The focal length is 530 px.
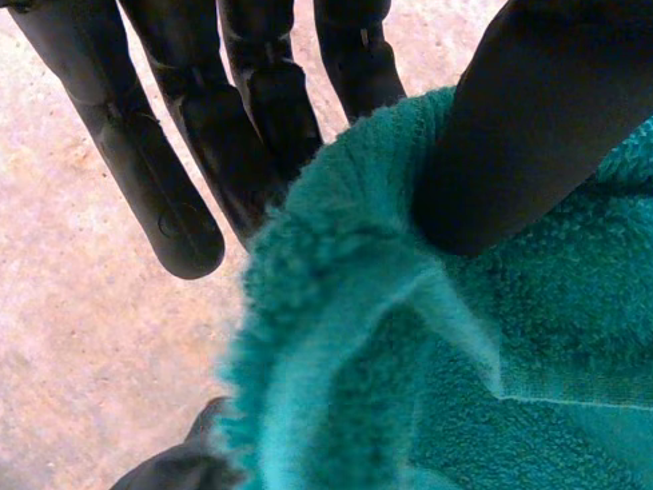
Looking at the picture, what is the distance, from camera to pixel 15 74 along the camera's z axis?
0.569 meters

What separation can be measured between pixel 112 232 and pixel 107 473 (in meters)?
0.277

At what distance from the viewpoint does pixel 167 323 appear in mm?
603

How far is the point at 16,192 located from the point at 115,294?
15.1cm

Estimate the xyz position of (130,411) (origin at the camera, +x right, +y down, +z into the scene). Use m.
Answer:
(-0.226, 0.193, 0.598)

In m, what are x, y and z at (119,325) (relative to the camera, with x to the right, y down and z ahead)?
(-0.235, 0.092, 0.593)

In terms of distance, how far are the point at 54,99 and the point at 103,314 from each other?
0.797 feet

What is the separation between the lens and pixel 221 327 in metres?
0.615

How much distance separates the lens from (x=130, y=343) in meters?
0.596

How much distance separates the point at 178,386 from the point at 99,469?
0.129 metres

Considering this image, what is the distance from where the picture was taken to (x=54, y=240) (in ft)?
1.899

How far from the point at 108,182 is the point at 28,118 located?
106mm

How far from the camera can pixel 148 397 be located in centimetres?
60.1

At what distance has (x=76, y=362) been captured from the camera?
0.586 metres

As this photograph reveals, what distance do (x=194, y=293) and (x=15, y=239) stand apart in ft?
0.657

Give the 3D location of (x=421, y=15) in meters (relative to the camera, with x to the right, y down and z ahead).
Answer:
(0.117, -0.283, 0.651)

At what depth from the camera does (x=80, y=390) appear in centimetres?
58.7

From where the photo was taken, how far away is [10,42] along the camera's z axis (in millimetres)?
567
